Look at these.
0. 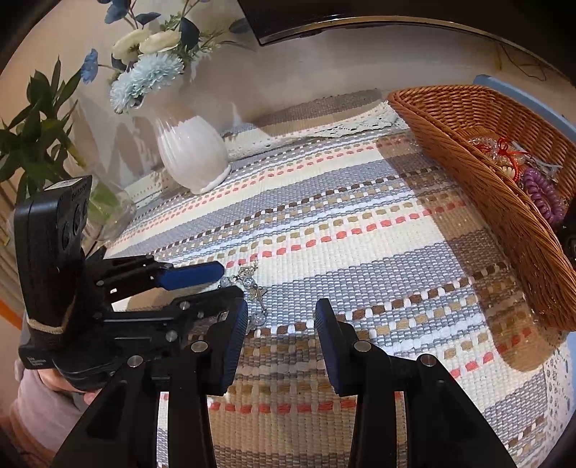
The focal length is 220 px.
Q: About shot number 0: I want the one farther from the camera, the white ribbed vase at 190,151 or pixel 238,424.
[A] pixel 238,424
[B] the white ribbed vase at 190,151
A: [B] the white ribbed vase at 190,151
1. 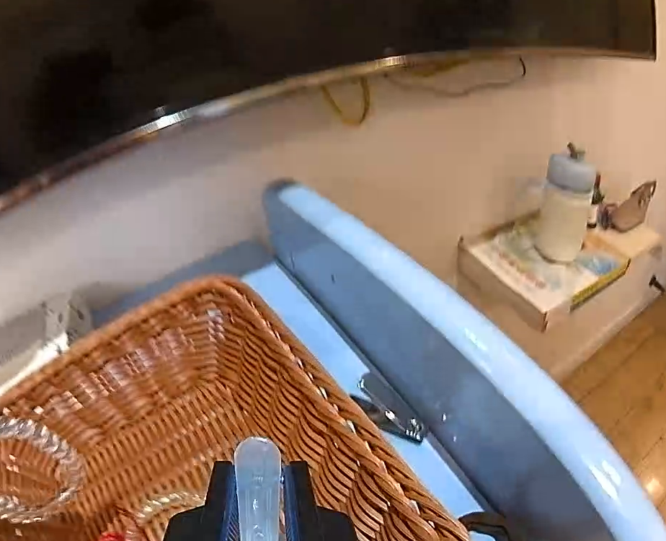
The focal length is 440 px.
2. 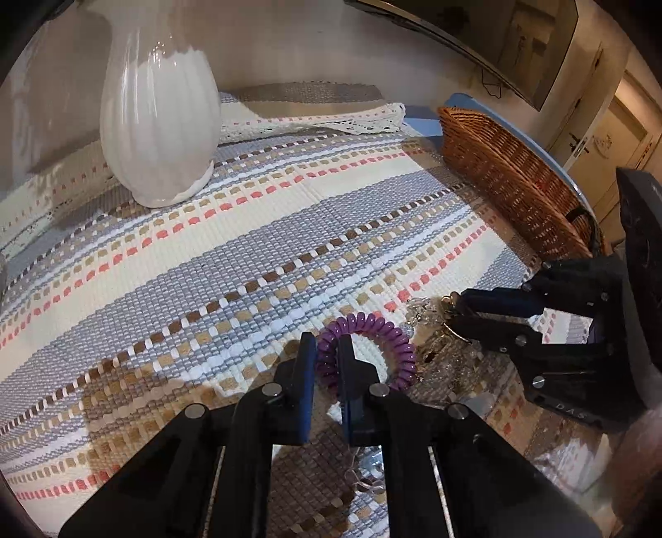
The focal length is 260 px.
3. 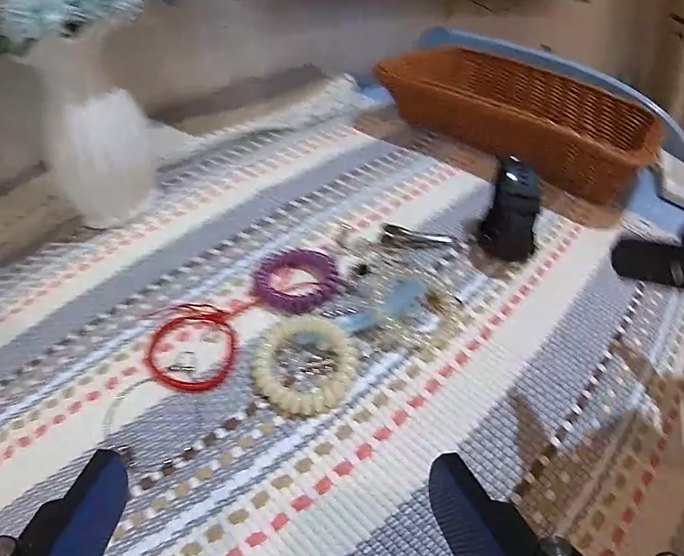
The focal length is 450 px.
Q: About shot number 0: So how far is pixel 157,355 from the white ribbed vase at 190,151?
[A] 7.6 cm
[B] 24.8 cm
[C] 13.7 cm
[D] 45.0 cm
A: [B] 24.8 cm
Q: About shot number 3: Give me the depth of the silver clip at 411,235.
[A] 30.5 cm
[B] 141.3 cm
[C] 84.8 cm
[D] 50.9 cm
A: [A] 30.5 cm
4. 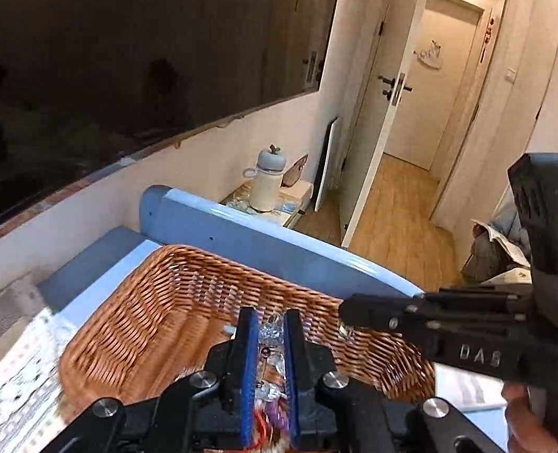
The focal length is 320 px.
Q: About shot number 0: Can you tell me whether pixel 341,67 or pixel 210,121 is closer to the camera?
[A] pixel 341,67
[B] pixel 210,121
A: [A] pixel 341,67
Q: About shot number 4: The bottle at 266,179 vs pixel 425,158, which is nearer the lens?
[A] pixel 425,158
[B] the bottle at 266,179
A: [B] the bottle at 266,179
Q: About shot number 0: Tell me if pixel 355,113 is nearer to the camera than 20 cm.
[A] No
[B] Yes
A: [A] No
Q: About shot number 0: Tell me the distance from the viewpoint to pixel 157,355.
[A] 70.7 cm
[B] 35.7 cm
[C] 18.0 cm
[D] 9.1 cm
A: [D] 9.1 cm
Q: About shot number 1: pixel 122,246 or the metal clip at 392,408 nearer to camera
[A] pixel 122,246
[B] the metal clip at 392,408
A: [B] the metal clip at 392,408
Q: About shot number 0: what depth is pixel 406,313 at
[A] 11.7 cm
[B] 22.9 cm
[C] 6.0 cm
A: [A] 11.7 cm
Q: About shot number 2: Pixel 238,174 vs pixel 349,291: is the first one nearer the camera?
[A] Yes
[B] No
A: [B] No
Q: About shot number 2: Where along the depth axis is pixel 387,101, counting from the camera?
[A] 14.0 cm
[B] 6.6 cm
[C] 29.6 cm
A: [C] 29.6 cm
